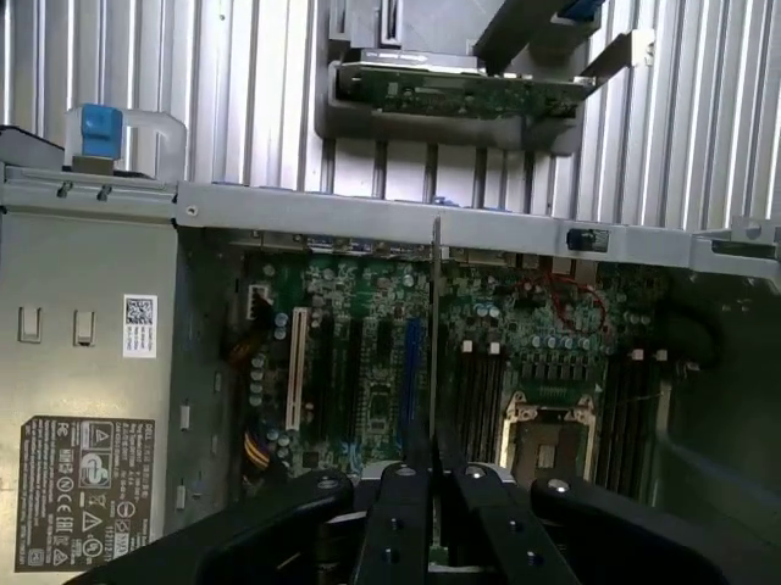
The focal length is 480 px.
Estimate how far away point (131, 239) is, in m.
0.189
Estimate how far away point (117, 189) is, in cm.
18.6
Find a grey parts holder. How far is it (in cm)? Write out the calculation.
Location: (516, 39)
Edges: (315, 78), (609, 78)
Size in the image = 609 - 315 = 294 px
Physical size ≈ 20.2 cm
Distance from the camera = focal length · physical size / size in the image = 480 · 20.2 / 294 = 33.0 cm
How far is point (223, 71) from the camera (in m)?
0.345
